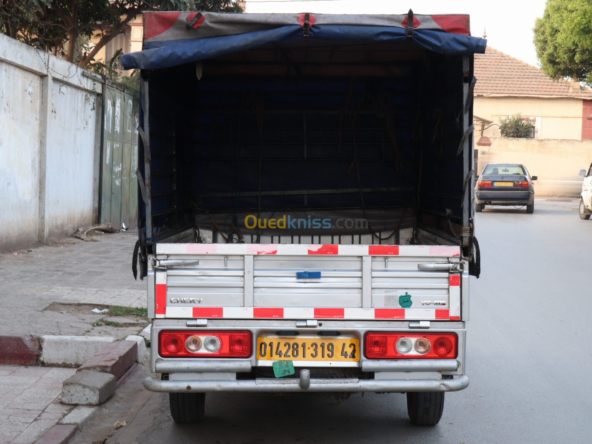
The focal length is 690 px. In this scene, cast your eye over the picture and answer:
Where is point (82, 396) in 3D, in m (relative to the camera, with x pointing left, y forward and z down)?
(1.47, 4.75, 1.20)

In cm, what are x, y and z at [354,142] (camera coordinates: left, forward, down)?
(-58, 675, -78)

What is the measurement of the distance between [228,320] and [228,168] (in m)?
3.14

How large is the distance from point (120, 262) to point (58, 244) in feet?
6.84

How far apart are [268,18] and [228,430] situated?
8.54ft

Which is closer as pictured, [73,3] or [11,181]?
[11,181]

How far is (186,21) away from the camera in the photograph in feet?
14.1

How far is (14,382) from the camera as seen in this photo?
511cm

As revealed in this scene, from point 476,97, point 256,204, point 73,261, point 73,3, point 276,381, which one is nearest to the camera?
point 276,381

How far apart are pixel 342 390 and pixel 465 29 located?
2279 mm

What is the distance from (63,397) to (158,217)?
153 centimetres

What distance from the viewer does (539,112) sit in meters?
39.2

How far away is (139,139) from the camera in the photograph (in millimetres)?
4469

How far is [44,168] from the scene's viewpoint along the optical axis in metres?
11.8

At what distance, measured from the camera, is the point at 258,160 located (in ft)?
22.3

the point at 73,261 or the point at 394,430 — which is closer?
the point at 394,430

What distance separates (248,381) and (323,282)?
690 mm

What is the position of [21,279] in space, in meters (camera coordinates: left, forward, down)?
(3.40, 8.55, 0.71)

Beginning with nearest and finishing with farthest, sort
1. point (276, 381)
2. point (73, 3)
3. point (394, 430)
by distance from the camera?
point (276, 381), point (394, 430), point (73, 3)

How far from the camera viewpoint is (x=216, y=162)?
22.3 ft

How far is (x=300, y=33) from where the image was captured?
4133 millimetres

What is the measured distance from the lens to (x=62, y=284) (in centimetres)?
838

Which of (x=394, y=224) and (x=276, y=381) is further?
(x=394, y=224)
